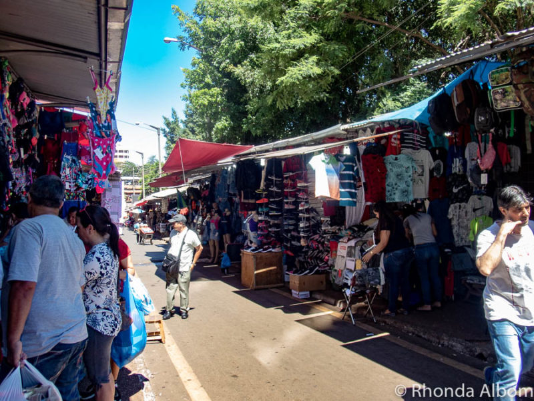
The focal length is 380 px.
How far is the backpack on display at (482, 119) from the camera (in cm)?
532.0
